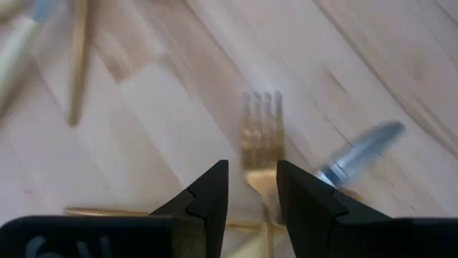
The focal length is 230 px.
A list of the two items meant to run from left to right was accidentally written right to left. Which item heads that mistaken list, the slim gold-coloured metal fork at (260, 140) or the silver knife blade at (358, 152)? the silver knife blade
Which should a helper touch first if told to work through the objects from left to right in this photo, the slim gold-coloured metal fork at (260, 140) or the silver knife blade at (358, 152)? the slim gold-coloured metal fork
